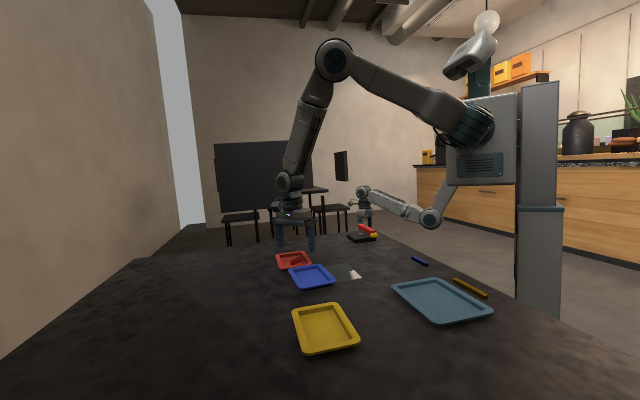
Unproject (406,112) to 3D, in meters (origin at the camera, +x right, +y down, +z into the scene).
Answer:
(1.929, -1.951, 6.319)

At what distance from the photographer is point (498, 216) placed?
3825 millimetres

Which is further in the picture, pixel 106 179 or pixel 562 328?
pixel 106 179

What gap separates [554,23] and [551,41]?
0.275 meters

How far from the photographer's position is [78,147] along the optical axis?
2521mm

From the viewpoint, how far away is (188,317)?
0.621 metres

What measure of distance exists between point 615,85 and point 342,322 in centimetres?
584.7

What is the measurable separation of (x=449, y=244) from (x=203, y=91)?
4936mm

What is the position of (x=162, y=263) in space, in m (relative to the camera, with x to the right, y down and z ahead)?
(-0.565, 0.228, 1.016)

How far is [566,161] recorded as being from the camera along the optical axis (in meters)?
2.892

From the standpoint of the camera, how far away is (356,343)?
47.1 centimetres

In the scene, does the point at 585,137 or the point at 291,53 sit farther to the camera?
the point at 291,53

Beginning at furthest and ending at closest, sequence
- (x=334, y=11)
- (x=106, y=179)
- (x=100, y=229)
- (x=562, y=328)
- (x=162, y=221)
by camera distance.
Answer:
1. (x=334, y=11)
2. (x=162, y=221)
3. (x=106, y=179)
4. (x=100, y=229)
5. (x=562, y=328)

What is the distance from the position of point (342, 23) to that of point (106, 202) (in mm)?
5340

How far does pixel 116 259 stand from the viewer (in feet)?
9.832

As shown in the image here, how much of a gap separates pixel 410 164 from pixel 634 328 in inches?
198.53

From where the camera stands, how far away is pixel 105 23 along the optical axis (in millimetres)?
3266

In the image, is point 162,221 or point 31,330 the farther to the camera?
point 162,221

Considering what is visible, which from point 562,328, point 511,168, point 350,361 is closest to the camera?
point 350,361

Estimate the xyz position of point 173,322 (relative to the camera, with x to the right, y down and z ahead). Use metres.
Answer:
(-0.313, 0.261, 0.604)

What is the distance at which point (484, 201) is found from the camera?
403.4cm

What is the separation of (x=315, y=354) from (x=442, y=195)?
1.019 metres

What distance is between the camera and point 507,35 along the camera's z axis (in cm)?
567.6
